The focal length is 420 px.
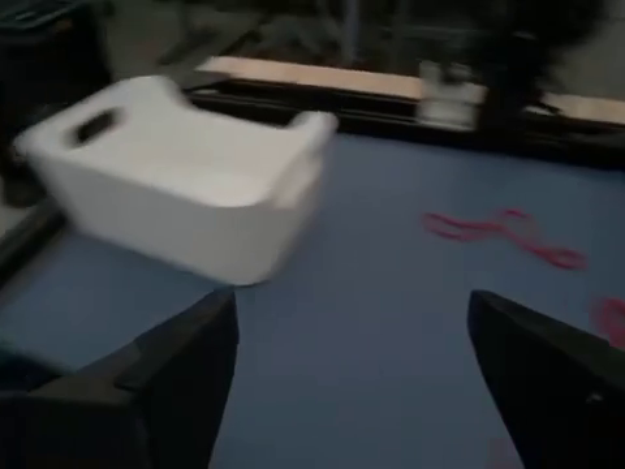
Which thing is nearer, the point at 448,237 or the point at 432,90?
the point at 448,237

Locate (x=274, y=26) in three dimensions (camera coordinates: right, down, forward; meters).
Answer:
(-0.297, -1.621, 3.297)

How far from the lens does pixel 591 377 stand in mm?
65

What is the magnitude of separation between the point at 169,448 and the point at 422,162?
1.325 feet

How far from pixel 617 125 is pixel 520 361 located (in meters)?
0.486

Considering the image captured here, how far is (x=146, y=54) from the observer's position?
112.07 inches

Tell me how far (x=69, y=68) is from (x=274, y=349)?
2.195 metres

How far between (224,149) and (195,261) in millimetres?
125

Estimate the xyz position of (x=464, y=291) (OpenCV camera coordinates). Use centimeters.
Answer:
(11.1, 4.1, 30.4)

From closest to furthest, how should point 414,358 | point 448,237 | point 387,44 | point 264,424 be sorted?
point 264,424, point 414,358, point 448,237, point 387,44

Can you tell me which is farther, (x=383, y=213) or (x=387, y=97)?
(x=387, y=97)

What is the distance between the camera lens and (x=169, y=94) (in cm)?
38.6

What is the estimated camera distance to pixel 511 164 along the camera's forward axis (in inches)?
16.91

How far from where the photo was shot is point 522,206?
0.380 m

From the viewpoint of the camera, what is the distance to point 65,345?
269 mm

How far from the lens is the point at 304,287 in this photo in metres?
0.307

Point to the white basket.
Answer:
(182, 183)

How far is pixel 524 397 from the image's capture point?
0.272 ft
